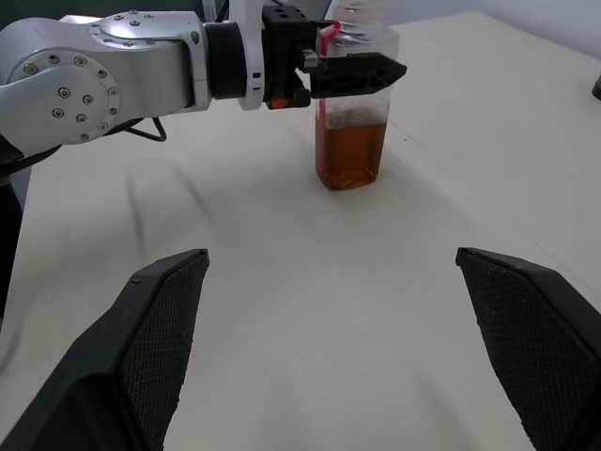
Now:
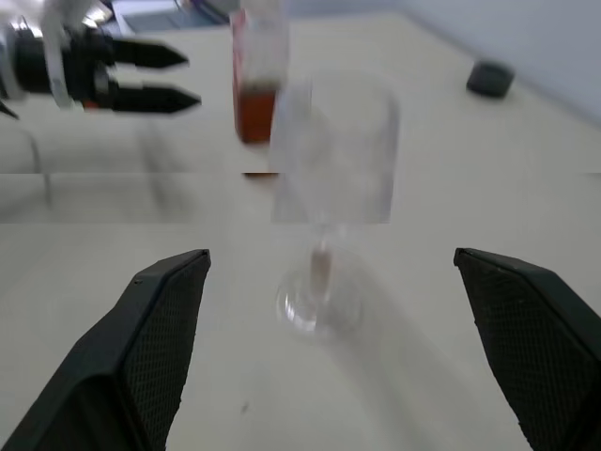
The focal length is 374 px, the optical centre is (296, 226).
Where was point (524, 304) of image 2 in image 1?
on the gripper
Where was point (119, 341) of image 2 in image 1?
on the gripper
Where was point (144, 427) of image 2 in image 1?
on the gripper
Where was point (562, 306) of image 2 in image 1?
on the gripper
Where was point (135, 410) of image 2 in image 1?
on the gripper
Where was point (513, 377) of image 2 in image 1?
on the gripper
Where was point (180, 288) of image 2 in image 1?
on the gripper
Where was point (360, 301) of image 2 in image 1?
hidden
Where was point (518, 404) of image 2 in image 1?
on the gripper
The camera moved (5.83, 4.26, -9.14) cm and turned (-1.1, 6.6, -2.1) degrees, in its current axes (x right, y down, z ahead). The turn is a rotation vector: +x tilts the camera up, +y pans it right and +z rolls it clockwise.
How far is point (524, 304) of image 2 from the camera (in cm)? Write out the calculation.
Same point in image 1: it moves with the camera, so can't triangulate
Depth ≈ 7.3 cm
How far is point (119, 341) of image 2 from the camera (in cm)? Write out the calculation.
Same point in image 1: it moves with the camera, so can't triangulate
Depth ≈ 6.0 cm
